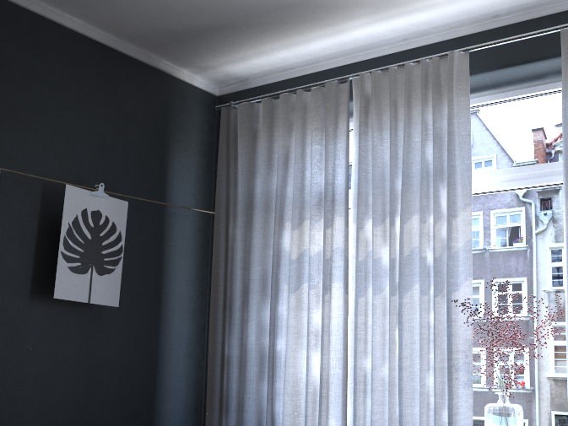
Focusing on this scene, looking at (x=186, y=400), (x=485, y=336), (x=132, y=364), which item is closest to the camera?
(x=485, y=336)

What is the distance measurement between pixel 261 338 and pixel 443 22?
1.94 metres

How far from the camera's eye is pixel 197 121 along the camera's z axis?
473 centimetres

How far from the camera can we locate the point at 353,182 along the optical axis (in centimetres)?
394

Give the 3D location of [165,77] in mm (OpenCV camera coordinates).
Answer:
(-703, -809, 4552)

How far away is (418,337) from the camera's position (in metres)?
3.56

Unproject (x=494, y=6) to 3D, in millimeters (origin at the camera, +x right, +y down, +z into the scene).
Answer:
(1037, -1014, 3699)

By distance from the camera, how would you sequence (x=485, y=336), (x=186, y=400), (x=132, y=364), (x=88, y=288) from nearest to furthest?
1. (x=485, y=336)
2. (x=88, y=288)
3. (x=132, y=364)
4. (x=186, y=400)

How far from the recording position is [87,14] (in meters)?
3.97

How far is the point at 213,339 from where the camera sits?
432cm

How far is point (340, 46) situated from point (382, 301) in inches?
58.3

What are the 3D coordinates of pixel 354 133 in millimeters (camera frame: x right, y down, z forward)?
(375, -422, 4007)

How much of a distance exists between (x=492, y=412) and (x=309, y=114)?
1.89 meters

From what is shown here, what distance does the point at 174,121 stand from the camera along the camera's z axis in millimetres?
4568

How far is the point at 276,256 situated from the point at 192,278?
67 cm

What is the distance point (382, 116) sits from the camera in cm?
390

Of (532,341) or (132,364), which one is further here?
(132,364)

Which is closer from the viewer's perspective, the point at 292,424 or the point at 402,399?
the point at 402,399

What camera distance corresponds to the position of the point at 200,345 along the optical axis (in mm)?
4549

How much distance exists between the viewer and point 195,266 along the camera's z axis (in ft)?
15.0

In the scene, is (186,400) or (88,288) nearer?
(88,288)

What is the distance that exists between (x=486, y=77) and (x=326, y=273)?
4.29 feet

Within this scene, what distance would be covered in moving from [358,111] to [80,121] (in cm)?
146
